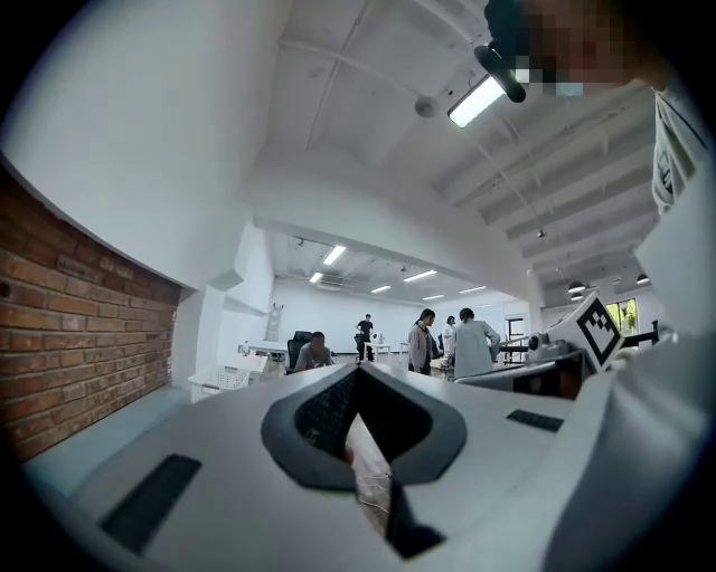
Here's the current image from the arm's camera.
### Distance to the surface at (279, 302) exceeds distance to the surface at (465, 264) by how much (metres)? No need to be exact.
2.7

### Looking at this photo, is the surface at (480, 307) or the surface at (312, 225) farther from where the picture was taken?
surface at (480, 307)

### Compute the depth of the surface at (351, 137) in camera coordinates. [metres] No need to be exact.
1.6

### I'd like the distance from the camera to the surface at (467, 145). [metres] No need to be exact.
1.6

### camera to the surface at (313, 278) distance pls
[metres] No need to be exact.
5.2

